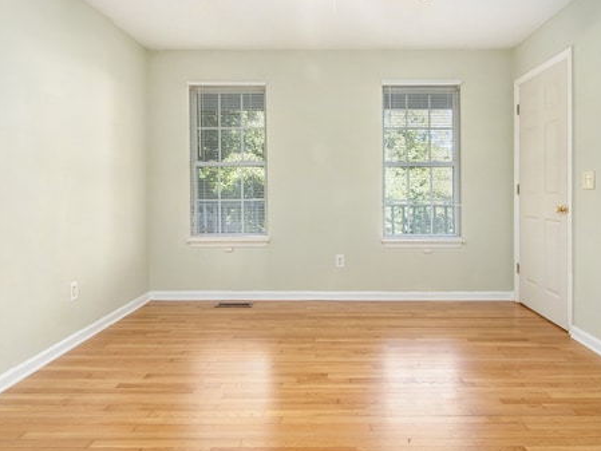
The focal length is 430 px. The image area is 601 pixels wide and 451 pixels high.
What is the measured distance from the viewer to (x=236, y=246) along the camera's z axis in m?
4.28

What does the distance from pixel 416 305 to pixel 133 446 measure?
9.29 ft

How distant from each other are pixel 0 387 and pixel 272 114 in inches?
118

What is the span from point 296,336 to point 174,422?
1.30 metres

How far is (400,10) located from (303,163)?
5.31ft

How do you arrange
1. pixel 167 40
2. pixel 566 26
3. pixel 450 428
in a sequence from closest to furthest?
pixel 450 428
pixel 566 26
pixel 167 40

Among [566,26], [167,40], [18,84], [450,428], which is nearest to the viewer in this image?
[450,428]

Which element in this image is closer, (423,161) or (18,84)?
(18,84)

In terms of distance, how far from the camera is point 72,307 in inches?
121

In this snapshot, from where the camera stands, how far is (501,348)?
2.86 meters

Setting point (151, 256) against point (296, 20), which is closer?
point (296, 20)

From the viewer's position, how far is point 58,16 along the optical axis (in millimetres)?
2868

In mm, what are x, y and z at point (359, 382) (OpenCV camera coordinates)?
(331, 872, 2376)

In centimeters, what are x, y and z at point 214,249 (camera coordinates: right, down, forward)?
(-85, 24, 430)

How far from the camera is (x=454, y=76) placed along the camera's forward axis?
4.09m

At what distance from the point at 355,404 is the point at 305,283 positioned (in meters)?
2.18

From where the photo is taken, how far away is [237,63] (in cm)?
421

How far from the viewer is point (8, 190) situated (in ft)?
8.04

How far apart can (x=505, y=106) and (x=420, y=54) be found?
0.97 m

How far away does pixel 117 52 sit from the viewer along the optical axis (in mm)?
3654

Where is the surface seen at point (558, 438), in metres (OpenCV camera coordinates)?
(1.11, 0.91, 1.79)

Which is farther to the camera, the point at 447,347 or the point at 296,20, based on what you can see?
the point at 296,20

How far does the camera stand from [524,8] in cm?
316
